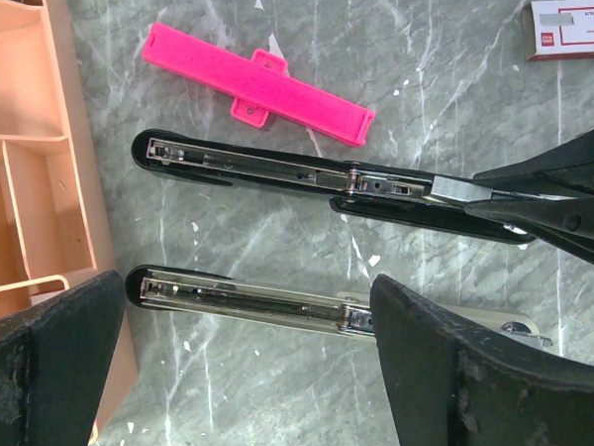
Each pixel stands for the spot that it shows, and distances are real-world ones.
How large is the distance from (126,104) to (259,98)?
3.70 inches

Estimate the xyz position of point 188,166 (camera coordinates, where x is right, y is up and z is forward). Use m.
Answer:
(-0.071, 0.037, 0.276)

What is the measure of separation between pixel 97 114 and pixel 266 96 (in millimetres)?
118

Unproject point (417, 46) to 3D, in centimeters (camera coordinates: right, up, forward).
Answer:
(8.7, 12.9, 31.9)

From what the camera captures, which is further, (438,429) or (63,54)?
(63,54)

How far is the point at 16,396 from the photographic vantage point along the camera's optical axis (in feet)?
0.259

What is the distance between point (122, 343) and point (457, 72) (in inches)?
11.85

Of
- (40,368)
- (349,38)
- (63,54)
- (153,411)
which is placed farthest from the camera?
(349,38)

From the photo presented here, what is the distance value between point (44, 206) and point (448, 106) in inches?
11.19

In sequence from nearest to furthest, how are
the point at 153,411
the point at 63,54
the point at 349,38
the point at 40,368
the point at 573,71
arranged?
the point at 40,368 → the point at 63,54 → the point at 153,411 → the point at 349,38 → the point at 573,71

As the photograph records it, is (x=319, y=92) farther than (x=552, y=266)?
No

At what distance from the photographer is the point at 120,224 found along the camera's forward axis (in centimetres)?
28.6

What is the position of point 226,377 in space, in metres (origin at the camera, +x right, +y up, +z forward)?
(-0.050, -0.107, 0.293)

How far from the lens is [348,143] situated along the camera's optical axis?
30.2 cm

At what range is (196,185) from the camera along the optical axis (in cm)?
29.4

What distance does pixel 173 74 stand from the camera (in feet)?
0.965

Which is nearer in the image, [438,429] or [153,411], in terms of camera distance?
[438,429]

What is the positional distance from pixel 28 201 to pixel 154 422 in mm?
169

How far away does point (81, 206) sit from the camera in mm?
243

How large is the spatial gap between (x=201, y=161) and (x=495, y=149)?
0.214 metres

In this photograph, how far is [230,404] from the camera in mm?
293

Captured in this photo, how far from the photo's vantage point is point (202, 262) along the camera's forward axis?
29.3 cm

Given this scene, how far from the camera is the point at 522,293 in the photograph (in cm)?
32.4
